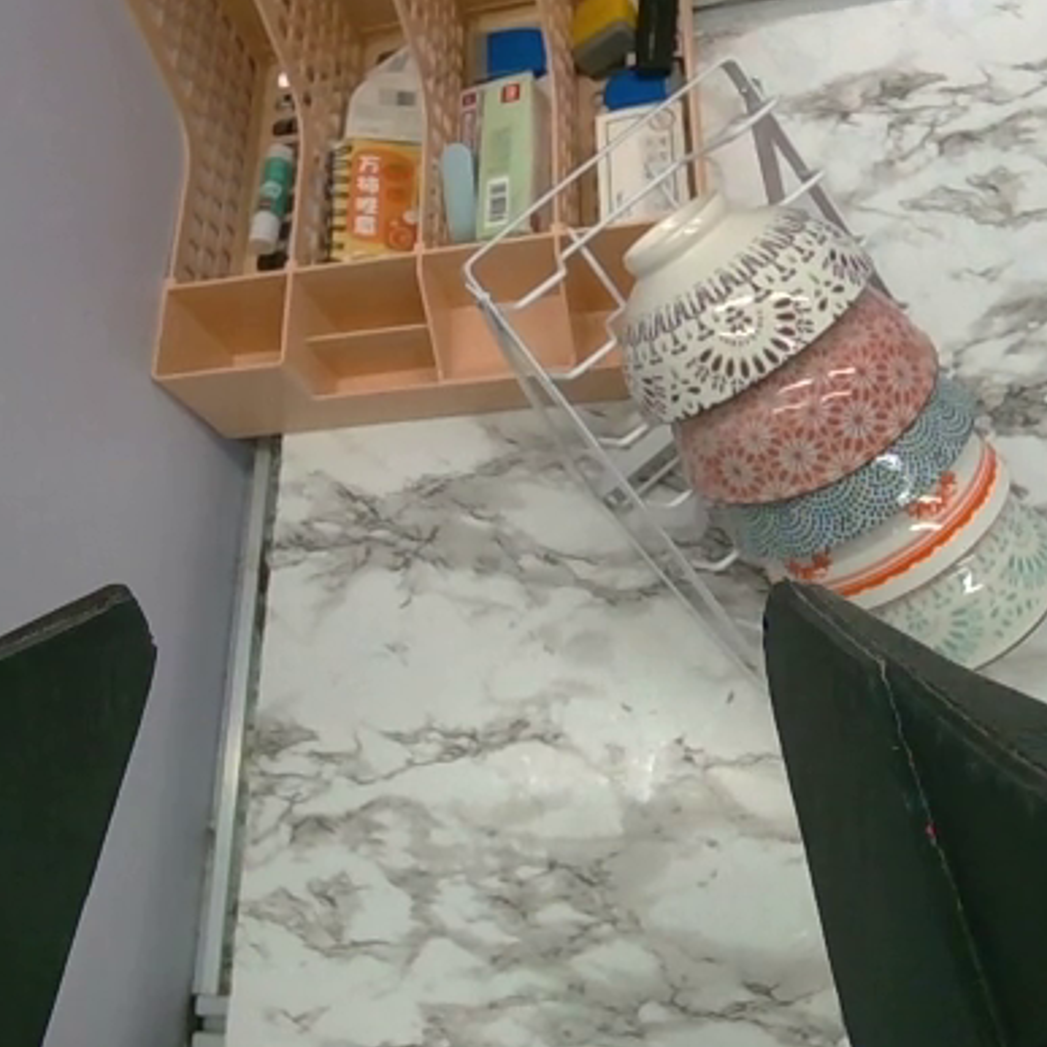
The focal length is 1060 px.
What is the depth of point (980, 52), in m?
0.671
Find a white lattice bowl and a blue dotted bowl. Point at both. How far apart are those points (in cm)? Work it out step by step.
White lattice bowl: pixel (734, 290), depth ≈ 39.1 cm
Blue dotted bowl: pixel (783, 528), depth ≈ 42.6 cm
Gap across the image ≈ 9.4 cm
Depth gap = 42.6 − 39.1 = 3.5 cm
Distance = √(gap across the image² + depth gap²) = √(9.4² + 3.5²) = 10.0 cm
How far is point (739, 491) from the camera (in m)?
0.424
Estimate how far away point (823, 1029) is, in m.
0.491
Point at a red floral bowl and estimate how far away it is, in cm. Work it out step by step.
Pixel: (856, 390)
Edges: (701, 493), (924, 336)
Span in the image = √((924 − 701)² + (493 − 336)²) = 273 px
Actual span ≈ 10.7 cm
Distance from the camera = focal length × actual span / span in the image = 1060 × 10.7 / 273 = 41.5 cm
